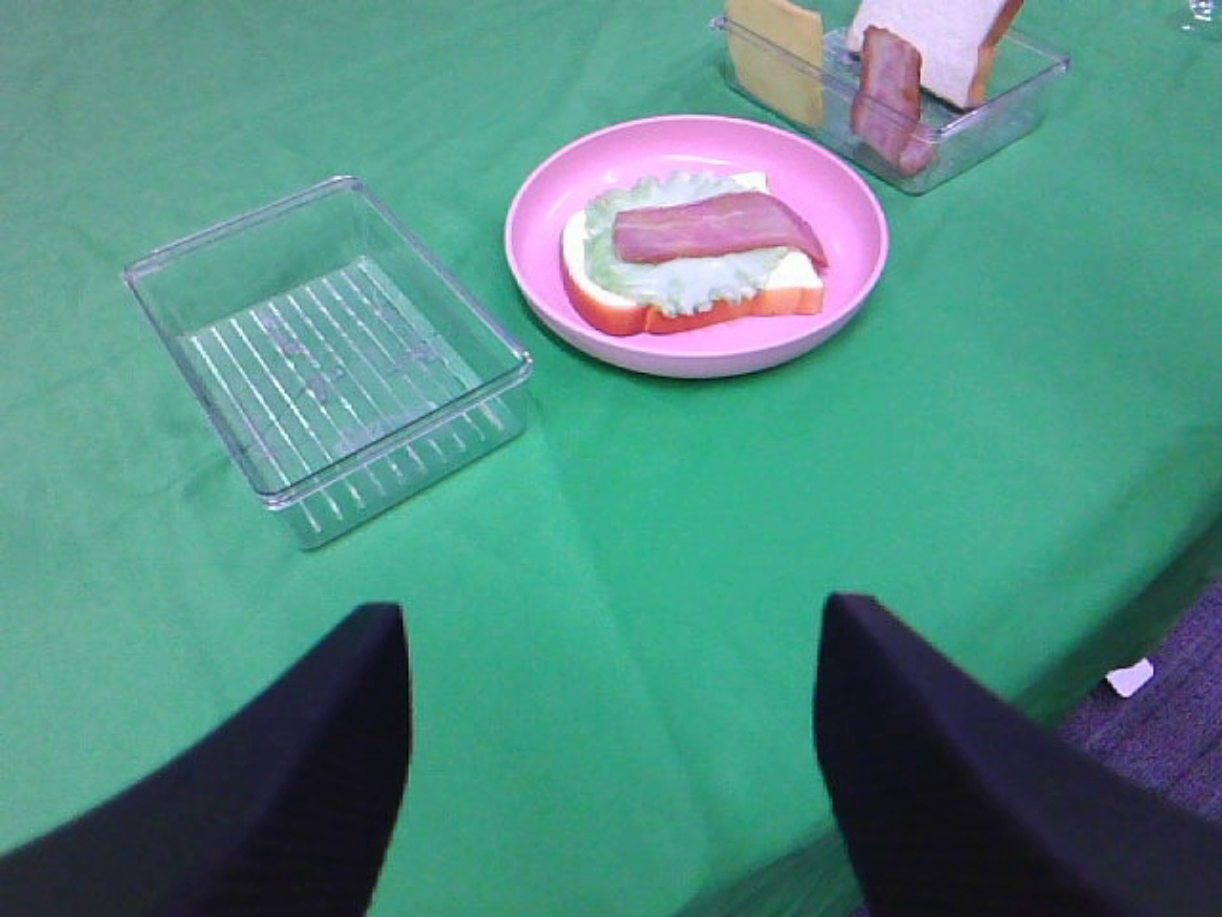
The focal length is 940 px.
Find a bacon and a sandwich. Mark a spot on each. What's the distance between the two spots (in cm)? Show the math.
Bacon: pixel (739, 220), depth ≈ 51.8 cm
Sandwich: pixel (684, 249), depth ≈ 51.1 cm
Difference across the image ≈ 3.5 cm
Depth difference = 51.8 − 51.1 = 0.7 cm
Total distance = √(difference across the image² + depth difference²) = √(3.5² + 0.7²) = 3.6 cm
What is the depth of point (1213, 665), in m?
1.086
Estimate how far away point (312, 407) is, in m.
0.485
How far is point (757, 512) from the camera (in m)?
0.436
